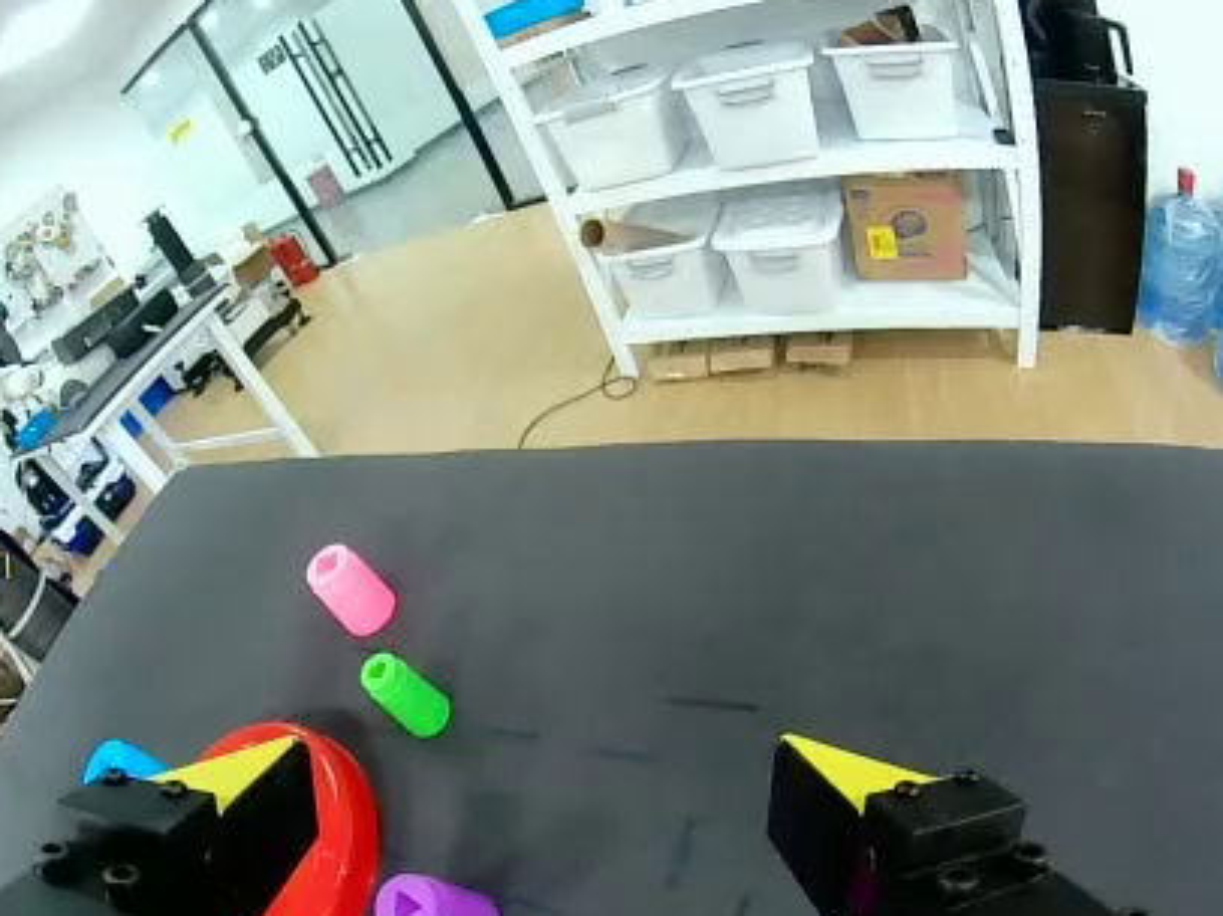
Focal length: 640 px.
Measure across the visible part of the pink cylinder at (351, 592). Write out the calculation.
Actual span ≈ 6.6 cm
Edges: (314, 555), (385, 626)
Apparent span = √((385 - 314)² + (626 - 555)²) = 100 px
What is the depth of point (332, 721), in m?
0.370
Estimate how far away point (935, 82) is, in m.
0.857
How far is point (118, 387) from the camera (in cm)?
157.5
